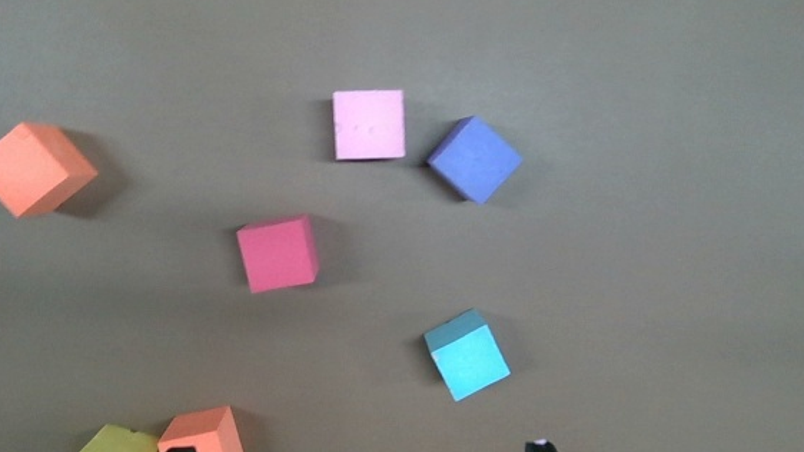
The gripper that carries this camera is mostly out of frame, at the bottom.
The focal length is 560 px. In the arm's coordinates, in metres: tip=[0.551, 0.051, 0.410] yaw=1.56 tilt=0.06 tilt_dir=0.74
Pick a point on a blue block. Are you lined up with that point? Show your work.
Blue block: pixel (474, 158)
Spot straight below the gripper: (369, 245)
Error right in the image ~ 0.098 m
Error up in the image ~ 0.087 m
Image right, in the arm's axes = (cos(yaw), sin(yaw)) = (cos(1.56), sin(1.56)) = (0.011, 1.000)
Image up, in the arm's axes = (-sin(yaw), cos(yaw)) = (-1.000, 0.011)
Move = error right * image right + error up * image up = 0.098 * (0.011, 1.000) + 0.087 * (-1.000, 0.011) = (-0.086, 0.099) m
Target = tip + move = (0.551, 0.051) + (-0.086, 0.099) = (0.465, 0.150) m
Distance to move = sqrt((-0.086)**2 + 0.099**2) = 0.131 m
Lined up (within 0.02 m)? 0.131 >= 0.02, so no
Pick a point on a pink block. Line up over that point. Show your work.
Pink block: pixel (369, 119)
Spot straight below the gripper: (369, 245)
Error right in the image ~ 0.004 m
Error up in the image ~ 0.123 m
Image right, in the arm's axes = (cos(yaw), sin(yaw)) = (cos(1.56), sin(1.56)) = (0.011, 1.000)
Image up, in the arm's axes = (-sin(yaw), cos(yaw)) = (-1.000, 0.011)
Move = error right * image right + error up * image up = 0.004 * (0.011, 1.000) + 0.123 * (-1.000, 0.011) = (-0.123, 0.005) m
Target = tip + move = (0.551, 0.051) + (-0.123, 0.005) = (0.428, 0.056) m
Distance to move = sqrt((-0.123)**2 + 0.005**2) = 0.123 m
Lined up before the move (within 0.02 m)? 0.123 >= 0.02, so no
